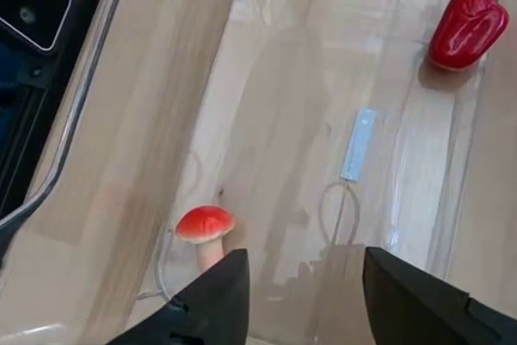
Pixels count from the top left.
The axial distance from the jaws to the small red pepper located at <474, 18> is 10 cm.
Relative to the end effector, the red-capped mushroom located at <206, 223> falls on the left.
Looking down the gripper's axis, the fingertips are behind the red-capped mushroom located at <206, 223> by 7 cm.
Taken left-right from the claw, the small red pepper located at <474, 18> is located 9 cm right.
